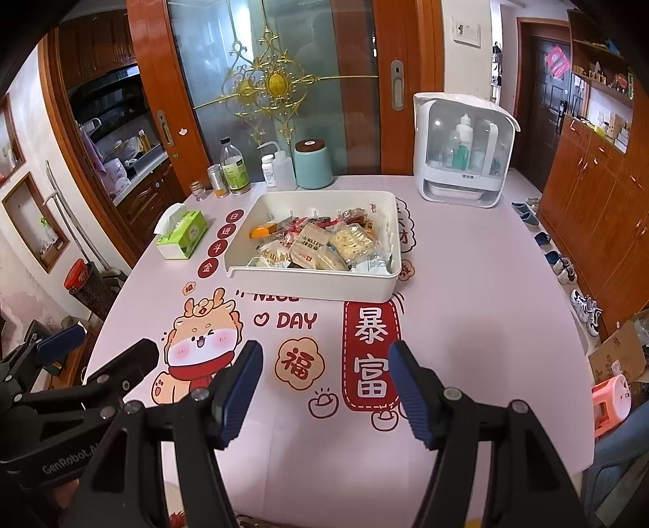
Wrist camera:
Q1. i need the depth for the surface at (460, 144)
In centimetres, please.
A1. The depth is 48.7 centimetres.

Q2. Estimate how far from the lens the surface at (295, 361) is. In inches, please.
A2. Maybe 15.0 inches.

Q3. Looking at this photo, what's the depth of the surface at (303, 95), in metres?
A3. Roughly 0.585 metres.

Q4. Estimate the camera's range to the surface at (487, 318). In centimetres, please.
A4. Looks like 38.1 centimetres.

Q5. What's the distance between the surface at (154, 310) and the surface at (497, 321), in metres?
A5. I get 0.724 metres.

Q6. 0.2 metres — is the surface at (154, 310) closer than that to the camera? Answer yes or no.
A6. no

